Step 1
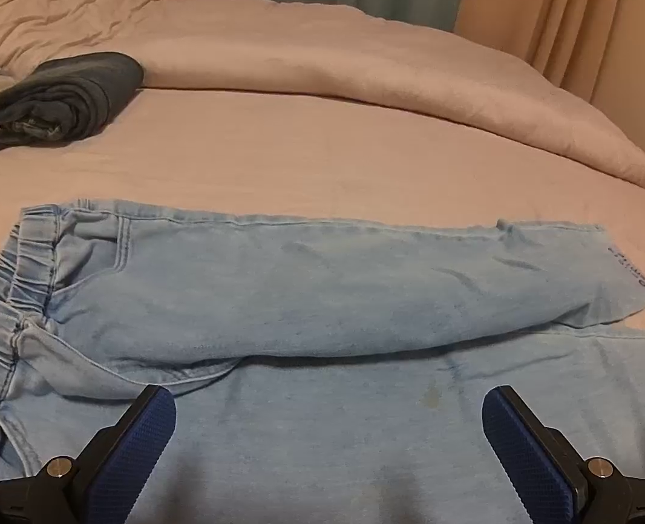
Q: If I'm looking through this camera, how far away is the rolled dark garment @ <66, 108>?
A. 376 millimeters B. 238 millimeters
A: A
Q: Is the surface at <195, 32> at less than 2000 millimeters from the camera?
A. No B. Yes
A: B
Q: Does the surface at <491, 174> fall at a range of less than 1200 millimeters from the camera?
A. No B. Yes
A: B
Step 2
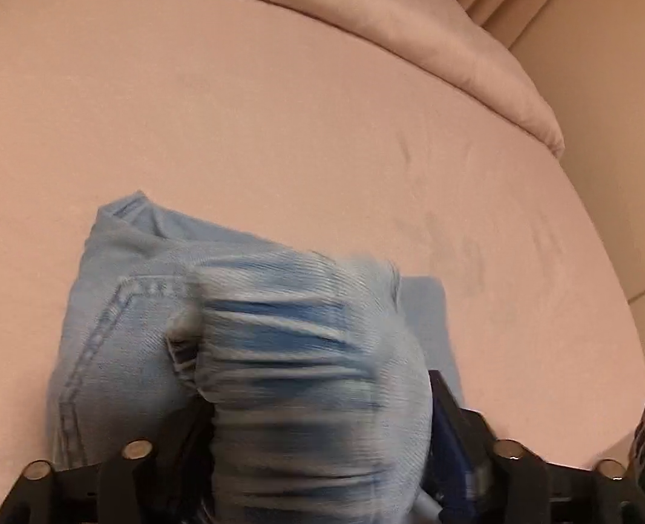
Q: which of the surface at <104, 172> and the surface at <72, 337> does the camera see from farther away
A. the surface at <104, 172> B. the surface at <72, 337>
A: A
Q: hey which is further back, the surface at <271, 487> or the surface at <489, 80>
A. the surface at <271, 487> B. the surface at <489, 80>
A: B
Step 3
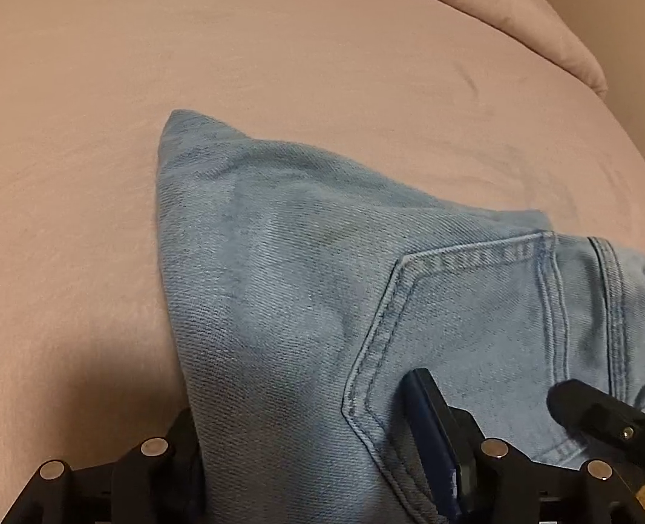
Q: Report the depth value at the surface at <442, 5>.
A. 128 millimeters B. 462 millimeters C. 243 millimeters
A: B
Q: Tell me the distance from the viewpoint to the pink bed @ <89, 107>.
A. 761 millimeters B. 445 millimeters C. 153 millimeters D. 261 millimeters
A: C
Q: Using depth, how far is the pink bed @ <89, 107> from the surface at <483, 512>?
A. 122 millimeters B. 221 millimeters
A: B
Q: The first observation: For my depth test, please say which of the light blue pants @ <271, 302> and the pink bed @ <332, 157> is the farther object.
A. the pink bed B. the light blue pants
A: A
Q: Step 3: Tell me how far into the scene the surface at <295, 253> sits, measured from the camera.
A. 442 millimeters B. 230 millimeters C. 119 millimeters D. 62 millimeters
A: C
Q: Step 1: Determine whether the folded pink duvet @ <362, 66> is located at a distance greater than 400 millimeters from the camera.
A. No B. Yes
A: B
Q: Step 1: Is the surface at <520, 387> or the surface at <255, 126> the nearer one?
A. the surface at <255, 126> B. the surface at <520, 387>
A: B
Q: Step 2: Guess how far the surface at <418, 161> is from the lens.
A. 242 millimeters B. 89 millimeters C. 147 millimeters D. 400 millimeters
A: D
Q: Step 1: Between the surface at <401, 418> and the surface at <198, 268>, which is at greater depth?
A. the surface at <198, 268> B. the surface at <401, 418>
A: A
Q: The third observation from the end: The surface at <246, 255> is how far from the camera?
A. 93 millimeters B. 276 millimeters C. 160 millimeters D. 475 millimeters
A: B
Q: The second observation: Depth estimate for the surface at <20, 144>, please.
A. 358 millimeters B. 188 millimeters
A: B
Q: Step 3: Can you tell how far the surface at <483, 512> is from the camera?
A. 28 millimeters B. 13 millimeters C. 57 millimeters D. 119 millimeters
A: C
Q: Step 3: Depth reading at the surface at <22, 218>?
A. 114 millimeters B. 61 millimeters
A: A
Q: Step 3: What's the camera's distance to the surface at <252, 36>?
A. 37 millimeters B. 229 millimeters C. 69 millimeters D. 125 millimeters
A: B
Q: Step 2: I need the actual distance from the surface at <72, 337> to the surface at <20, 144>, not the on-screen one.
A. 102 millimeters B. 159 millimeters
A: B
